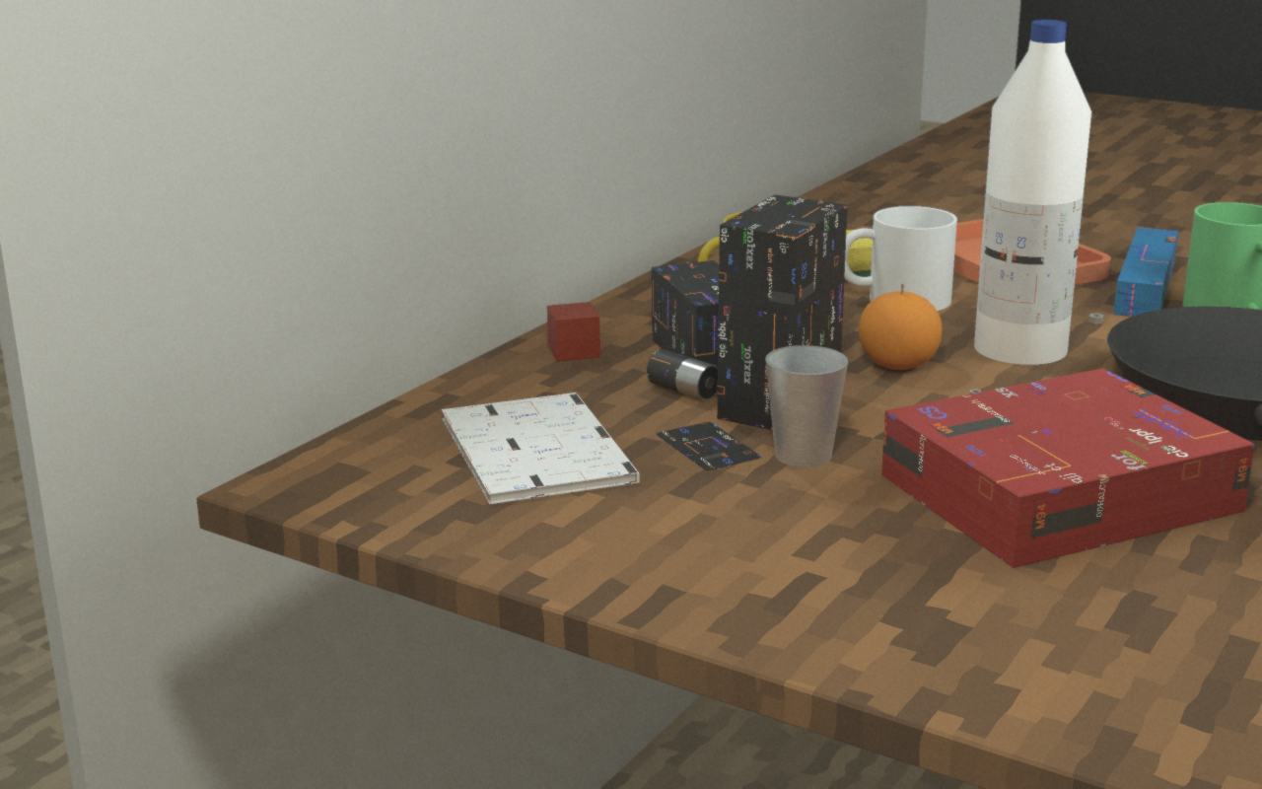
the bottle at (x=1033, y=206) / point (x=1180, y=284) distance:
1.2 feet
Distance (the box at (x=1146, y=271), point (x=758, y=484)):
2.0 feet
the bottle at (x=1033, y=206) depth value:
4.9 feet
range to the mug at (x=909, y=253):
5.5 feet
the box at (x=1146, y=271) distance from viewpoint:
5.5 feet
lens-to-point (x=668, y=298) distance:
5.1 feet
measured depth of point (x=758, y=484):
4.3 feet
